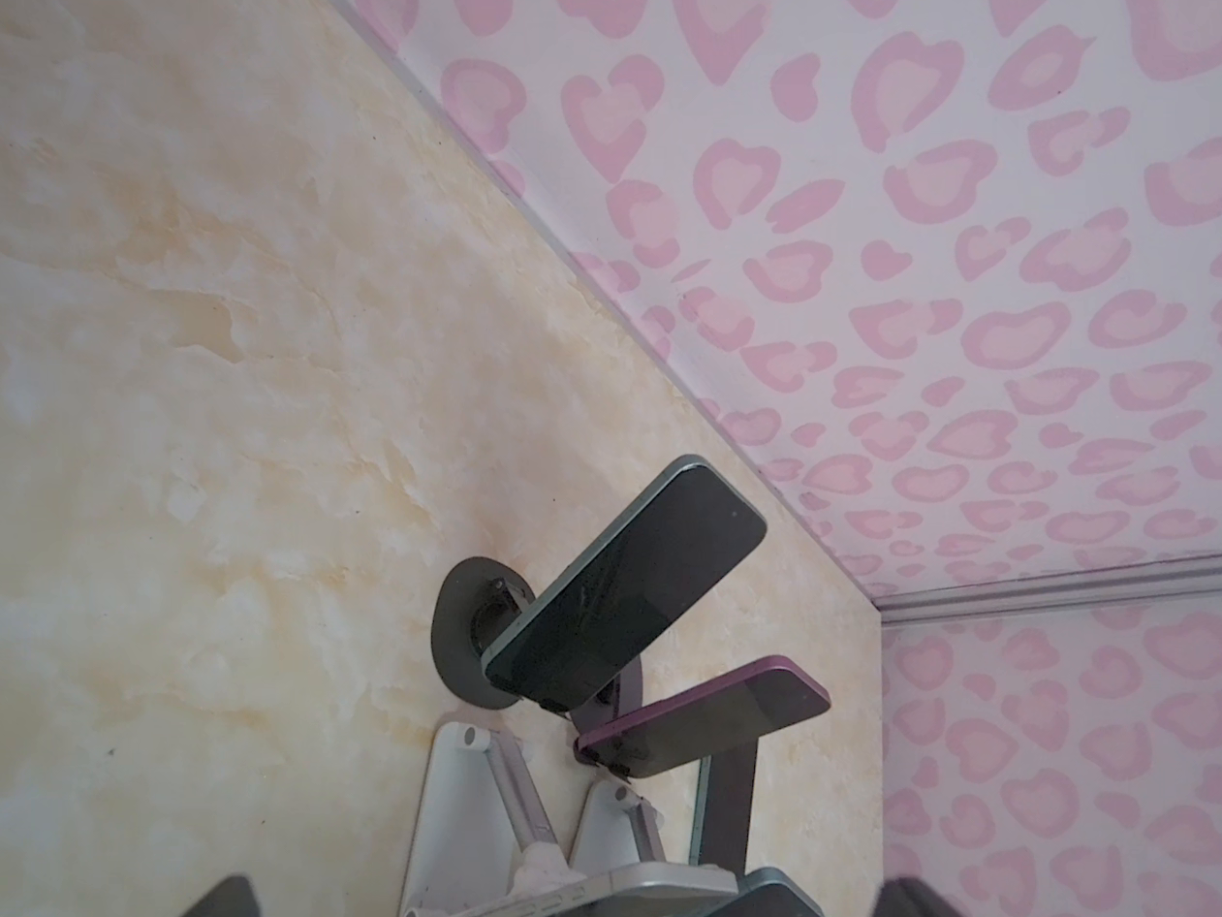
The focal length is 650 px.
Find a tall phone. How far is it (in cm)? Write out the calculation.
Position in the image: (689, 525)
Edge pixels: (519, 695), (731, 487)
Size in pixels = sqrt((731 - 519)^2 + (695 - 487)^2) = 297 px
Actual size: about 14.5 cm
Distance = focal length * actual size / size in pixels = 650 * 14.5 / 297 = 31.7 cm
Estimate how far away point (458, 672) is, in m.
0.371
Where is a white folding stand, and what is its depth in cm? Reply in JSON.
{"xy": [495, 852], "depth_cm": 36.9}
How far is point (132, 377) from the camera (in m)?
0.276
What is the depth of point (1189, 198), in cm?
41.9
